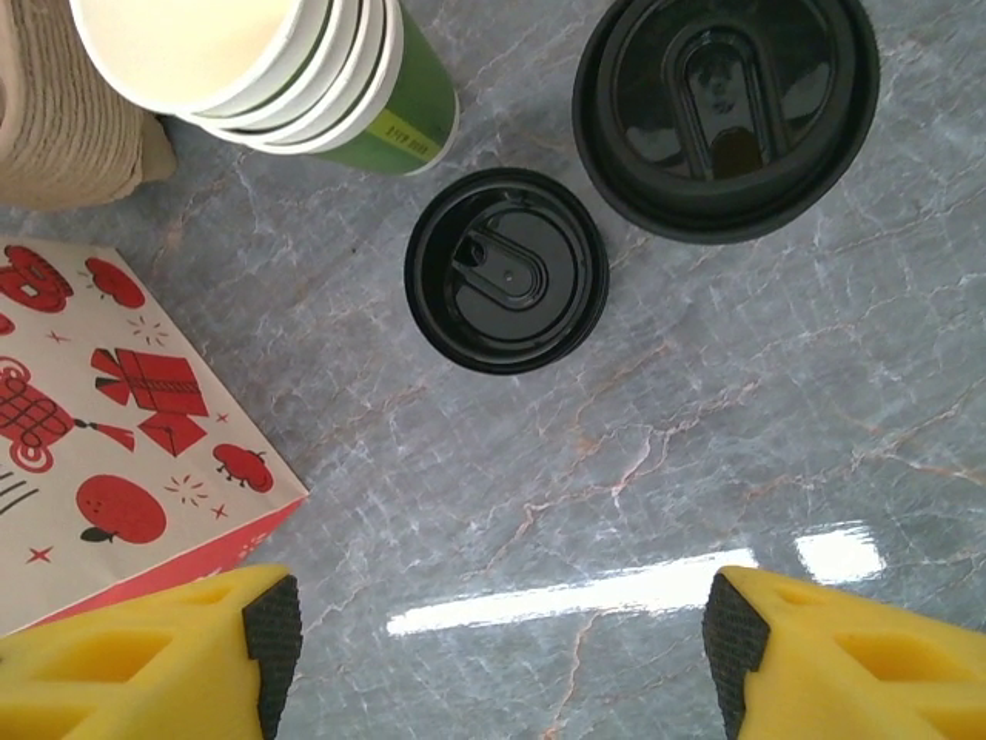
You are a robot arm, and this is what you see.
> Is the black lid seen at (509, 265) still farther away than 0.41 meters along the line the tool tip is pointing? True or false?
false
